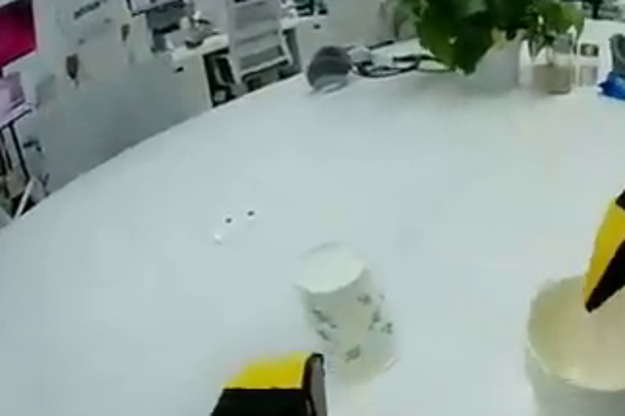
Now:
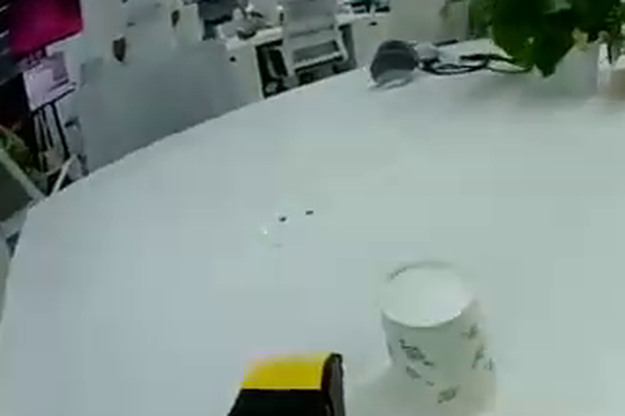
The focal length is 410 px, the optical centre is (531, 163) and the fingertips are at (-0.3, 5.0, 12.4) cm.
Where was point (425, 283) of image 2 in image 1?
[331, 257]
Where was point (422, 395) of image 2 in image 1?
[333, 356]
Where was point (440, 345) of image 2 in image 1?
[340, 309]
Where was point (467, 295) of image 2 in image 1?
[361, 265]
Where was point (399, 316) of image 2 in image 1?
[307, 285]
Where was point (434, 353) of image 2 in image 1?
[337, 316]
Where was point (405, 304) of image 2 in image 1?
[313, 277]
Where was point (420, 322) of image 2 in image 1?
[322, 288]
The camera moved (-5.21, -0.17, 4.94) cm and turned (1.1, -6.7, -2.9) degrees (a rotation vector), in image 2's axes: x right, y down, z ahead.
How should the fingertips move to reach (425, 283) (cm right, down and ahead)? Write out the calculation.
Match in image 1: (331, 257)
Lens distortion: too large to triangulate
Depth by eye ≈ 21.3 cm
Right of the camera ≈ -5.9 cm
Down from the camera ≈ 6.6 cm
From the fingertips = (right, down, depth) − fingertips = (-5.9, 6.6, 21.3) − (-0.3, 5.0, 12.4) = (-5.6, 1.6, 8.9) cm
Between the fingers? no
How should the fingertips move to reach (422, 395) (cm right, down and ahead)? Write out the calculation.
Match in image 1: (333, 356)
Lens distortion: significant, but it mostly cancels in the depth
Corrected for the turn = (333, 356) rotated by (-1.1, 6.7, 2.9) degrees = (379, 347)
Disparity in y = 347 − 395 = -48 px
Pixels from centre = 347 − 163 = 184 px
Depth = (focal length × move down − pixels from centre × move ahead) ÷ disparity = (410 × (-0.17) − 184 × 4.94) ÷ (-48) = (-69.7 − 908.96) ÷ (-48) = -978.66 ÷ (-48) = 20.4 cm
Right of the camera ≈ -6.3 cm
Down from the camera ≈ 13.4 cm
From the fingertips = (right, down, depth) − fingertips = (-6.3, 13.4, 20.4) − (-0.3, 5.0, 12.4) = (-6.0, 8.4, 8.0) cm
Between the fingers? no
